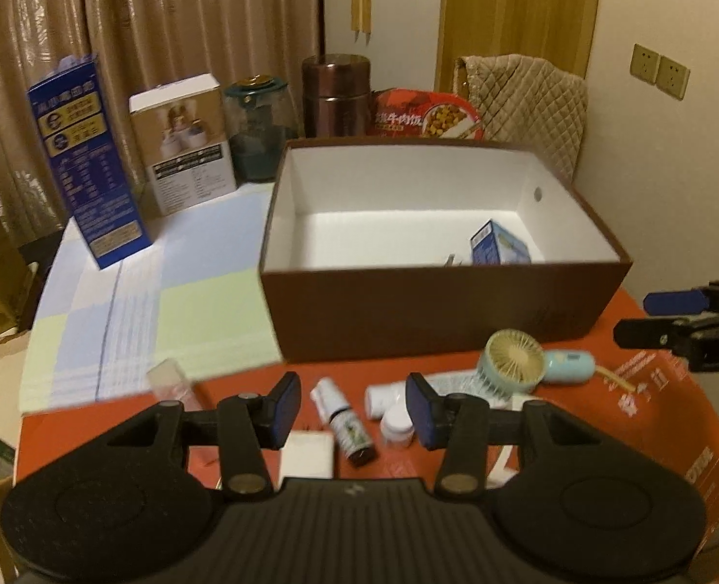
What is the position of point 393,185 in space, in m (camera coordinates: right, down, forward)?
(0.046, -0.145, 0.477)

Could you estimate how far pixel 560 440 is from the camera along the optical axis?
0.252ft

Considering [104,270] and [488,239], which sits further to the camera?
[104,270]

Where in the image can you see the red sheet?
(656, 421)

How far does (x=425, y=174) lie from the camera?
46.6 cm

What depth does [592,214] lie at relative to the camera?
1.094ft

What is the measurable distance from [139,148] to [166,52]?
40.03 inches

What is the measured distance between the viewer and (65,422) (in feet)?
0.891

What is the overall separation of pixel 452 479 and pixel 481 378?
276 millimetres

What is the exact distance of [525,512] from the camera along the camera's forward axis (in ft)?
0.160

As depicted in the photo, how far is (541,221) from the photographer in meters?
0.445

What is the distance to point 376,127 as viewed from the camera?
23.34 inches

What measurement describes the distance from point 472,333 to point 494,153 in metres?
0.267

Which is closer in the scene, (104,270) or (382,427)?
(382,427)

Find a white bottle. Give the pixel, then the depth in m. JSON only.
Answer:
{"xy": [389, 412], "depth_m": 0.261}

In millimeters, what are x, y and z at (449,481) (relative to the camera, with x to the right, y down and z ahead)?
(18, 36, 61)

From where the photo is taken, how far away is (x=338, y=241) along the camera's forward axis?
0.465 metres

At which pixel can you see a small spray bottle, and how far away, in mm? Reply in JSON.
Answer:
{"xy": [345, 429], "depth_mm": 275}

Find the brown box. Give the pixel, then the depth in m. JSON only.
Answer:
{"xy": [442, 319], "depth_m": 0.307}

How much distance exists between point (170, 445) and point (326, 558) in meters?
0.046

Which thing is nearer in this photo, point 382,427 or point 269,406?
point 269,406
